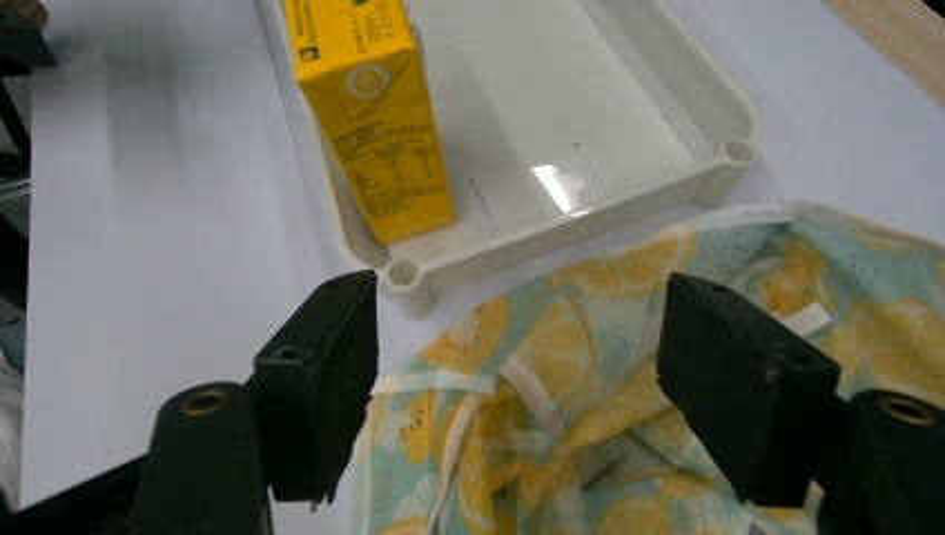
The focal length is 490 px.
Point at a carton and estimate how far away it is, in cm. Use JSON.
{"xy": [371, 123], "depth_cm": 18.1}
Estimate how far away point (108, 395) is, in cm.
22.5
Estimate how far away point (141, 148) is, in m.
0.292
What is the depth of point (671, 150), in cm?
26.7
